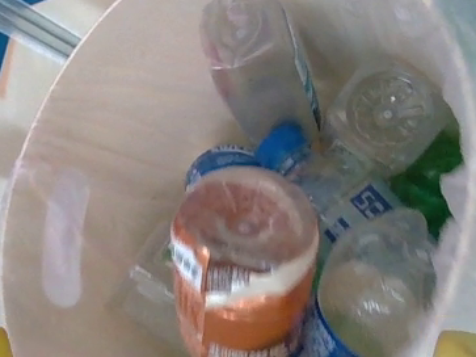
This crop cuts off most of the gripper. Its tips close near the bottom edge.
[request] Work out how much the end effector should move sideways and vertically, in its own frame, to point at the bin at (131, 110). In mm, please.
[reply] Shift 61 millimeters left and 49 millimeters down.
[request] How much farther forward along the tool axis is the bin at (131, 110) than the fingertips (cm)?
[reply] Looks like 26.3 centimeters.
